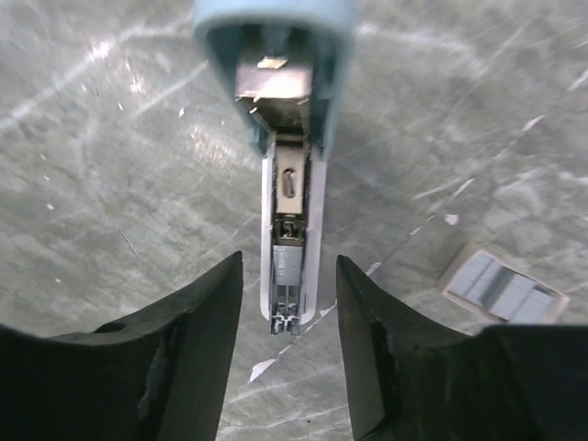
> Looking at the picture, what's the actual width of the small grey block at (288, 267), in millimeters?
12 millimeters.
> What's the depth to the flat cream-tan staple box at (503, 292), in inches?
7.1 inches.
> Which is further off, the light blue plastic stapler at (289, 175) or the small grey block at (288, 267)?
The small grey block.
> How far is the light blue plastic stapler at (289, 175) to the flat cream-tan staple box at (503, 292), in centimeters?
12.7 centimeters.
